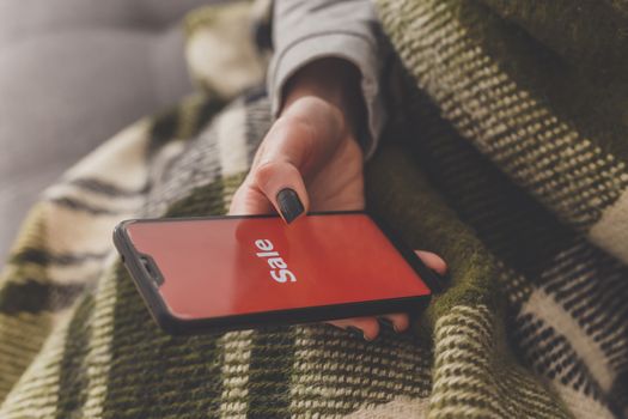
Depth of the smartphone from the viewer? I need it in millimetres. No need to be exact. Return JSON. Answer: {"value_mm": 459}
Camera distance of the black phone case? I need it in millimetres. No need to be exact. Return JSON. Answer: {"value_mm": 435}
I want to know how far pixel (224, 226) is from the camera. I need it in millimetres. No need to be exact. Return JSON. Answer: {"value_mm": 474}
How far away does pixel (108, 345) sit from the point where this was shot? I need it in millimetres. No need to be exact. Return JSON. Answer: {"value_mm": 518}
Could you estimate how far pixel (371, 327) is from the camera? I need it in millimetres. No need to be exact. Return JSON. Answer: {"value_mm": 474}
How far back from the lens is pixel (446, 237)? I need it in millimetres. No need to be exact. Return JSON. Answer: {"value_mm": 506}
